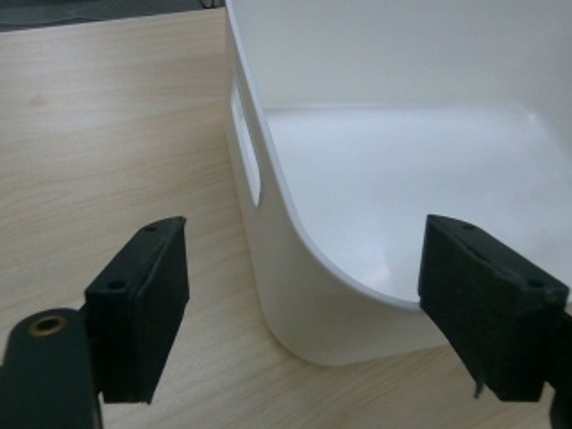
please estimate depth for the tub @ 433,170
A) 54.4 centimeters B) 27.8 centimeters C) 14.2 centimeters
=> B
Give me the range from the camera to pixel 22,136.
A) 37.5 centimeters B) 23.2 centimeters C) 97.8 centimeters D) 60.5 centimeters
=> B
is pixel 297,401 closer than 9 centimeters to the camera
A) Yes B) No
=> B
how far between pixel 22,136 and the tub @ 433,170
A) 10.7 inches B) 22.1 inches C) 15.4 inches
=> A
